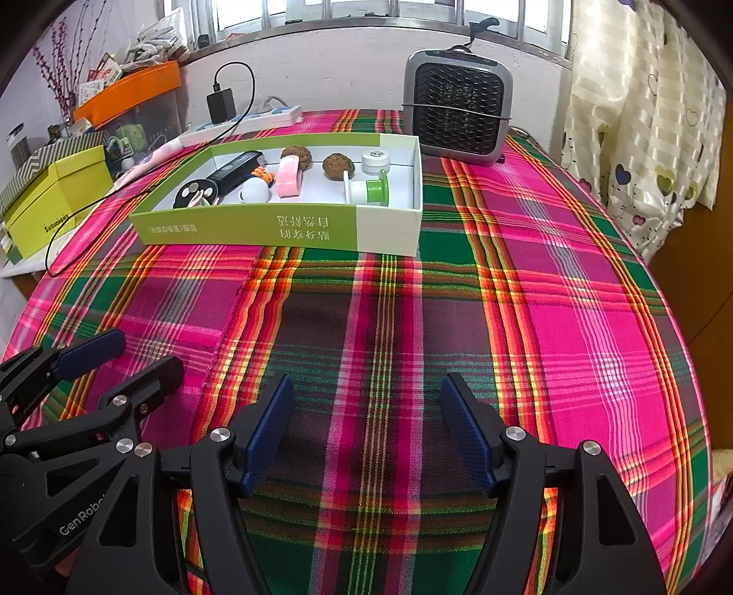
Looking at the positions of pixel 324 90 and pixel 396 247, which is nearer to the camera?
pixel 396 247

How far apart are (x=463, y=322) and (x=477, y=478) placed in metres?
0.089

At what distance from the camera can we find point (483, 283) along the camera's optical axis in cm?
16.1

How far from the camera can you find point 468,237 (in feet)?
0.615

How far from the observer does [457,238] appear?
7.36 inches

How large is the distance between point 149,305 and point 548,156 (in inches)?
21.75

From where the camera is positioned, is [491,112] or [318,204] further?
[491,112]

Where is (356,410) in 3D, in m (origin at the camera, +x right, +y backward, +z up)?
(-0.003, -0.116, -0.045)

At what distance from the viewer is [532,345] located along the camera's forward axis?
133 millimetres

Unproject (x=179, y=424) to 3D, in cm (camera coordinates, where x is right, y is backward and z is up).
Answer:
(-9.1, -10.7, -5.7)

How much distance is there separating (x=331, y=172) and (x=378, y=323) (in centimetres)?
15.8

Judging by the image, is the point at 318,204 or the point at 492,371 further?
the point at 318,204

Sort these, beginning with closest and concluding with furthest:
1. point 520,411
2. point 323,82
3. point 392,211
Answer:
1. point 520,411
2. point 392,211
3. point 323,82

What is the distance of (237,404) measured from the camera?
116mm

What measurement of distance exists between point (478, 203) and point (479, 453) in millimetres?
211

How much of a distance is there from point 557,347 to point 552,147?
0.653 meters

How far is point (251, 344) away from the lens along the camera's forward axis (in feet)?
0.448

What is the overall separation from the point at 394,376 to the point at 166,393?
0.113 meters

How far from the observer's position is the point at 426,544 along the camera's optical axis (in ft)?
0.256

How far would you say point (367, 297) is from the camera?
0.507 feet

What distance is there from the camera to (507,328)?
0.460 feet

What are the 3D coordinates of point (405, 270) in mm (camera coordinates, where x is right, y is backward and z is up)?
(24, -167, 22)

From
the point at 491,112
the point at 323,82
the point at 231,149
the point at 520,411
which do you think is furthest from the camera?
the point at 323,82
